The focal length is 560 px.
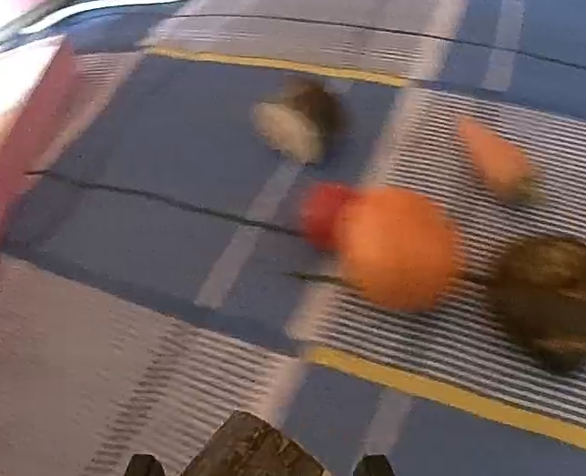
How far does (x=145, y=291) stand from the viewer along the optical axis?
0.210m

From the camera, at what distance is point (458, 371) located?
0.169m

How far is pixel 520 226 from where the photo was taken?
0.671 ft

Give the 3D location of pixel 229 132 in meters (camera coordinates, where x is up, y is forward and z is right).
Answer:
(0.051, 0.265, -0.030)

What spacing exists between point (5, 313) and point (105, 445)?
84 millimetres

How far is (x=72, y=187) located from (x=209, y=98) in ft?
0.276

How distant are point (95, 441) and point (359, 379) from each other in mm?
91

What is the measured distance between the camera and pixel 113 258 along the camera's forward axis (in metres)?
0.224

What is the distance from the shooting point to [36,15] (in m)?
0.410

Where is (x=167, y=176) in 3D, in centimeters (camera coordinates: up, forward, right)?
(2.9, 25.2, -5.7)

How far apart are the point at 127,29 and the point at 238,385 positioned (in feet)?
0.915

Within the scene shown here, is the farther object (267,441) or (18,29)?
(18,29)

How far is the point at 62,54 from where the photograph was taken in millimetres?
310

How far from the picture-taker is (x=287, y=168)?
24.3 centimetres

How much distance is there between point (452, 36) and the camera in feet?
0.956

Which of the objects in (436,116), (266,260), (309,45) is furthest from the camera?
(309,45)

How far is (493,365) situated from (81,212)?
188 millimetres

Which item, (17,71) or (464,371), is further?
(17,71)

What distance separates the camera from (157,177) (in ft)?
0.827

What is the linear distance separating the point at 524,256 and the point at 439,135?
3.58 inches

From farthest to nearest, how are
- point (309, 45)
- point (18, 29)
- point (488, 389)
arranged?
point (18, 29), point (309, 45), point (488, 389)

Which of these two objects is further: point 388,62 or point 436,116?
point 388,62

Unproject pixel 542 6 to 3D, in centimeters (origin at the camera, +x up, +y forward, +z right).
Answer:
(14.1, 29.0, 14.8)
